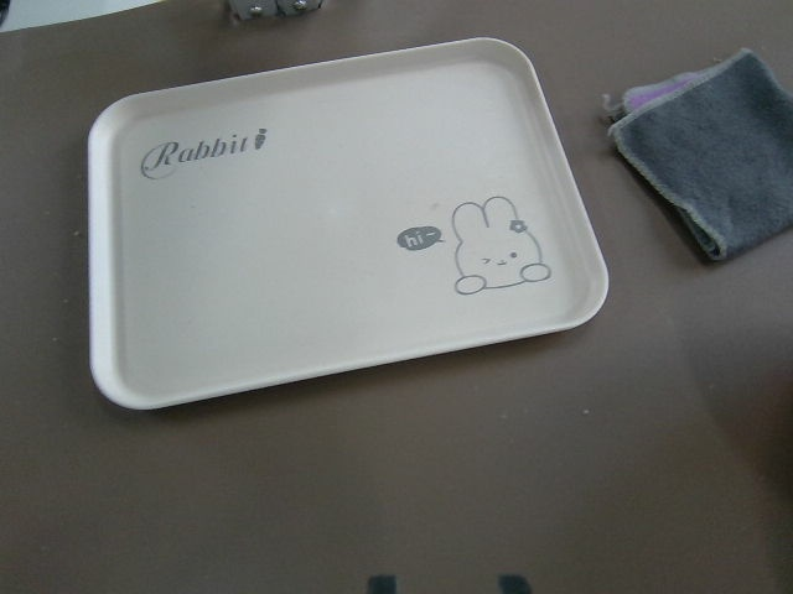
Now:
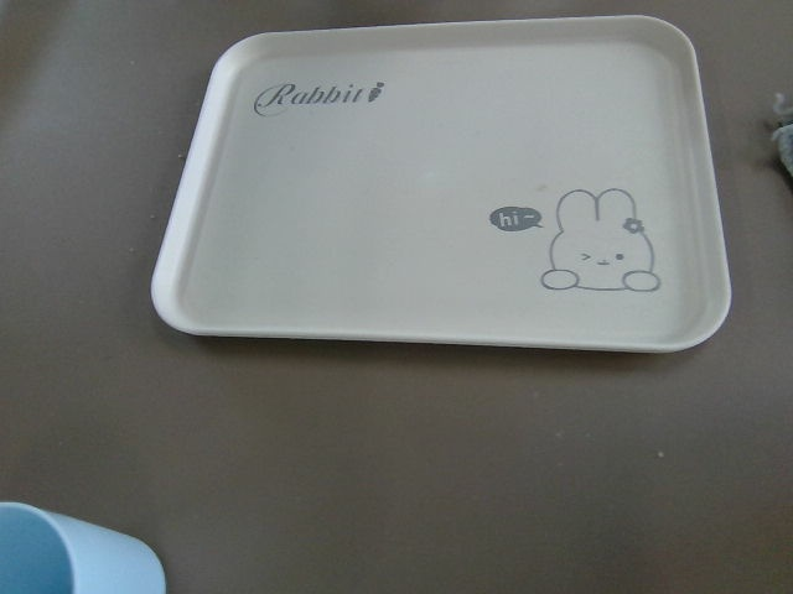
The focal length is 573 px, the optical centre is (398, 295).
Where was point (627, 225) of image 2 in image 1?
[513, 227]
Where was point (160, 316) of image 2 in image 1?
[110, 399]
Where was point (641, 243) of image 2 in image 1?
[527, 240]
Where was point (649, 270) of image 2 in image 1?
[539, 262]
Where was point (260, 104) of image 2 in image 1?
[147, 167]
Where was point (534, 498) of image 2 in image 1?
[494, 474]
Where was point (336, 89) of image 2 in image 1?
[221, 141]
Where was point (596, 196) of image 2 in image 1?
[482, 205]
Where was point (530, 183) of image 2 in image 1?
[425, 203]
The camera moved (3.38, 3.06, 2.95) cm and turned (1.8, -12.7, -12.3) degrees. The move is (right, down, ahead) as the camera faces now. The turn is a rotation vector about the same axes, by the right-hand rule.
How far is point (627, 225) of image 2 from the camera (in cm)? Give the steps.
Match in image 1: (513, 227)
Lens distortion: small
Corrected for the turn = (513, 227) rotated by (-1.8, 12.7, 12.3) degrees = (663, 283)
Shift in y = 283 - 225 = 58 px
Pixels from centre = 283 - 295 = -12 px
Depth = (focal length * move down - pixels from centre * move ahead) / shift = (573 * 3.06 - (-12) * 2.95) / 58 = (1753.38 - (-35.4)) / 58 = 1788.78 / 58 = 30.8 cm
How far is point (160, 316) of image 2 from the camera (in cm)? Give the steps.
Match in image 1: (110, 399)
Lens distortion: small
Corrected for the turn = (110, 399) rotated by (-1.8, 12.7, 12.3) degrees = (238, 362)
Shift in x = 238 - 160 = 78 px
Pixels from centre = 238 - 398 = -160 px
Depth = (focal length * move right - pixels from centre * move ahead) / shift = (573 * 3.38 - (-160) * 2.95) / 78 = (1936.74 - (-472)) / 78 = 2408.74 / 78 = 30.9 cm
